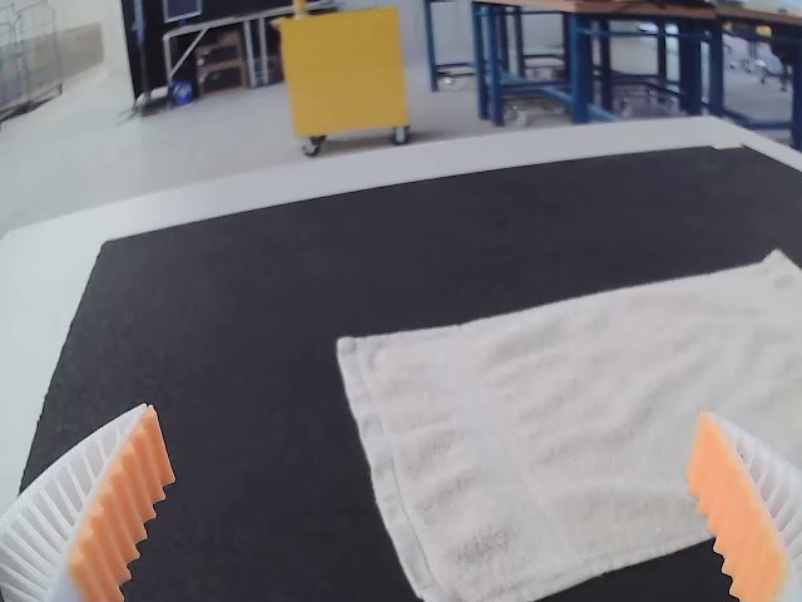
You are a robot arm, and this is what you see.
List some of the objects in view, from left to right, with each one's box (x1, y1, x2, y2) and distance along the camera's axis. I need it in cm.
blue ball: [172, 80, 194, 107]; 602.7 cm
yellow cart: [277, 0, 410, 157]; 354.1 cm
white towel: [338, 252, 802, 602]; 40.3 cm

